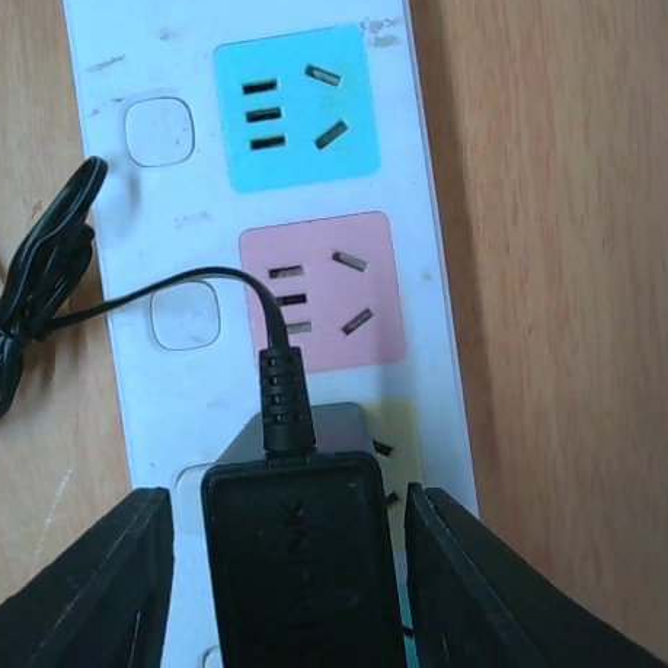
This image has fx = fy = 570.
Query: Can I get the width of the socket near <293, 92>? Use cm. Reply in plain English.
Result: 3.4cm
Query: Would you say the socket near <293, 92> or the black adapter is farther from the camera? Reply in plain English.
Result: The farther one is the socket.
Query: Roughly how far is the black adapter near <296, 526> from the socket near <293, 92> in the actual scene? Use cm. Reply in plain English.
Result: About 9.2cm, straight-line.
